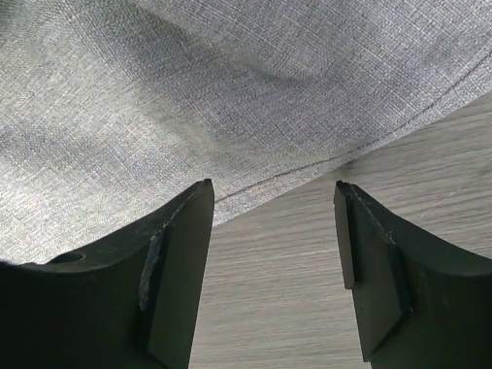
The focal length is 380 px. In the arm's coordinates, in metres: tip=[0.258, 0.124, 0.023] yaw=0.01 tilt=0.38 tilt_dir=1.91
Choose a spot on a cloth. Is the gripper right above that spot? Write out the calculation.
Cloth: at (156, 53)
Spot straight below the gripper: (279, 174)
Offset right in the image: about -0.044 m
Offset up in the image: about 0.050 m
Image right, in the arm's axes = (cos(yaw), sin(yaw)) = (cos(0.01), sin(0.01)) = (1.000, 0.010)
Image up, in the arm's axes = (-sin(yaw), cos(yaw)) = (-0.010, 1.000)
Move = offset right * image right + offset up * image up = -0.044 * (1.000, 0.010) + 0.050 * (-0.010, 1.000) = (-0.044, 0.050) m
Target = tip + move = (0.258, 0.124) + (-0.044, 0.050) = (0.214, 0.174) m
Distance to move = sqrt((-0.044)^2 + 0.050^2) = 0.067 m
Lined up (within 0.02 m)? 0.067 >= 0.02, so no
